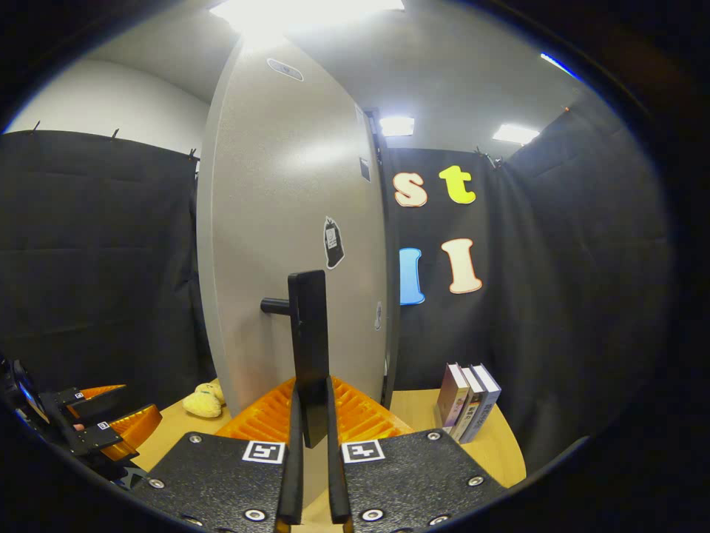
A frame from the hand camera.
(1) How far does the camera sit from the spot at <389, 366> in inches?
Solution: 16.1
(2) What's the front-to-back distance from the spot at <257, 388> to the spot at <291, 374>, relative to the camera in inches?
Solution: 1.3
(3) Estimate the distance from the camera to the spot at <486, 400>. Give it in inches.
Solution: 16.3
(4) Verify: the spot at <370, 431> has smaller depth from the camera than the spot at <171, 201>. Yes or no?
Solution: Yes.
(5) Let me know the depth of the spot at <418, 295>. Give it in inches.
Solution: 42.3
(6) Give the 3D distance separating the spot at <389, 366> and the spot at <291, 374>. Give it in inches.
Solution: 12.1
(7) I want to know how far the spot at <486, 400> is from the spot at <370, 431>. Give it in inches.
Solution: 21.3
